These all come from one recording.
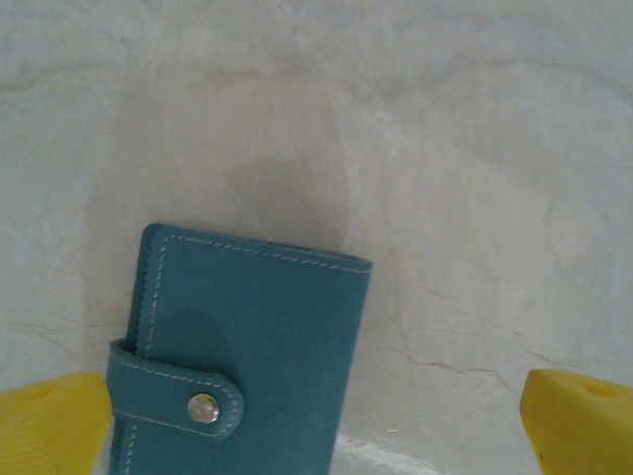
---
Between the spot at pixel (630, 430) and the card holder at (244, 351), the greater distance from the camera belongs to the card holder at (244, 351).
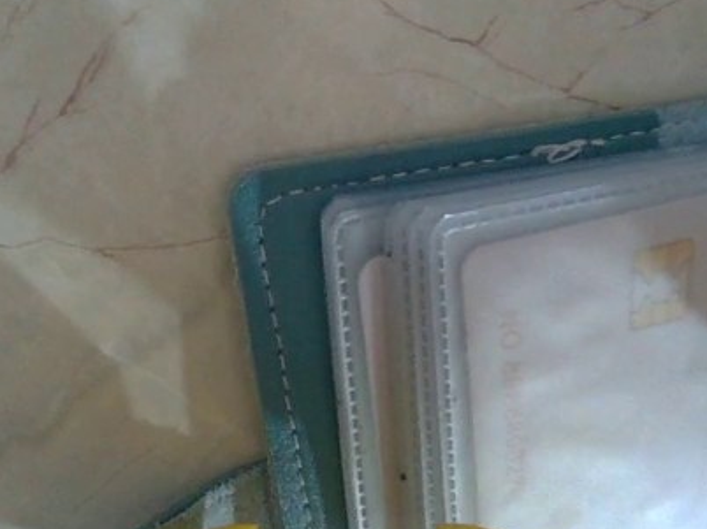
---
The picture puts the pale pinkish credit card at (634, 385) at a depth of 94 millimetres.
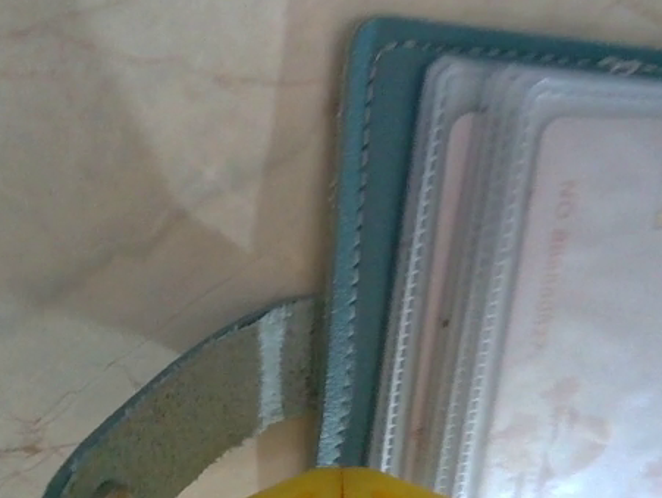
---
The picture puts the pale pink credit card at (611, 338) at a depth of 94 millimetres.
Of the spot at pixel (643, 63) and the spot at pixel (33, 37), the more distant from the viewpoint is the spot at pixel (643, 63).
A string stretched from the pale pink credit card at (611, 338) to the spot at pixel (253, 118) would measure 67 millimetres.
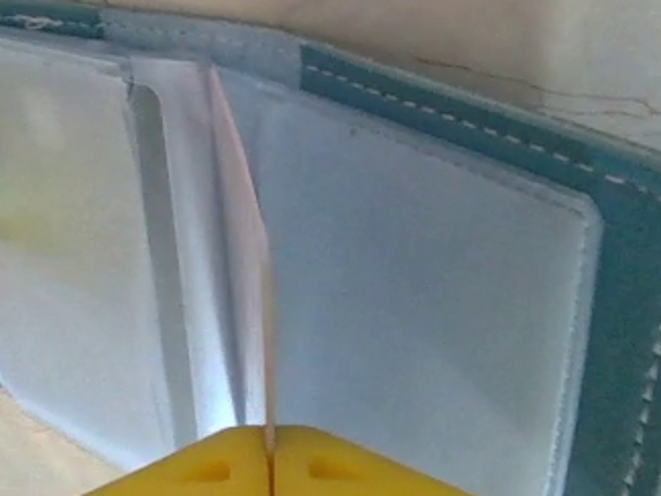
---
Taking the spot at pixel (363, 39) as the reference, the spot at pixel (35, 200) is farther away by 35 millimetres.
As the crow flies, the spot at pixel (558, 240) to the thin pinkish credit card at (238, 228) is 50 millimetres.
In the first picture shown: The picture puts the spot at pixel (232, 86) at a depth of 139 millimetres.
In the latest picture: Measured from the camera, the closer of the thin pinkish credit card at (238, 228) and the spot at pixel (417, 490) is the spot at pixel (417, 490).
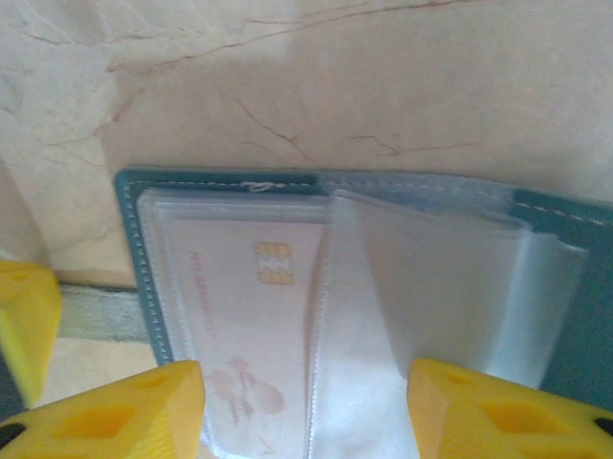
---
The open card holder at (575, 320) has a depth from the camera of 91 millimetres.
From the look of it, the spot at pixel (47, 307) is 122 millimetres from the camera.
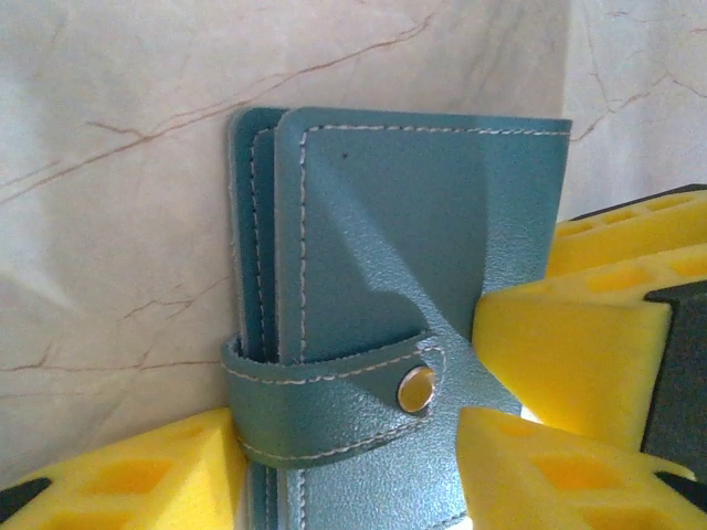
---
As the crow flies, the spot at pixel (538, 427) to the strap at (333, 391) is 37 millimetres.
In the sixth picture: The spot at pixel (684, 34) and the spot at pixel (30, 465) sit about 213 millimetres from each other.
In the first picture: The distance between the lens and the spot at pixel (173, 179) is 140 millimetres.
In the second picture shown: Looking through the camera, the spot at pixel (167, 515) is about 95 millimetres away.
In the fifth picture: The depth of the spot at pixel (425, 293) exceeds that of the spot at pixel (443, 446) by 23 millimetres.
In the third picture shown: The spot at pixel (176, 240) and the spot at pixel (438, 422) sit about 52 millimetres from each other.
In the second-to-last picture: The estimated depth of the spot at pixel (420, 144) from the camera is 86 millimetres.
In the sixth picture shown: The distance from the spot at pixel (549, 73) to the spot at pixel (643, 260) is 58 millimetres.
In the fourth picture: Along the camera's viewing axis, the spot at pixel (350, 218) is 114 millimetres out.
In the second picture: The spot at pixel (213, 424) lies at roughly 93 millimetres from the camera.
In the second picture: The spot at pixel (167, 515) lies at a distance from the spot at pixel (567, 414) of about 57 millimetres.
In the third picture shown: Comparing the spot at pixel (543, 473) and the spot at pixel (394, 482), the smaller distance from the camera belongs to the spot at pixel (394, 482).
